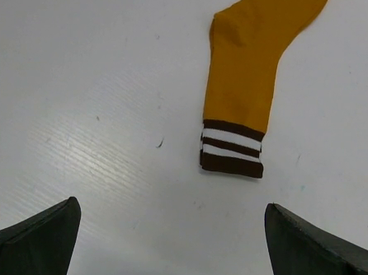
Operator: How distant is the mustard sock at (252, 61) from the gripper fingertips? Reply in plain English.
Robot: It measures 27.9 cm.
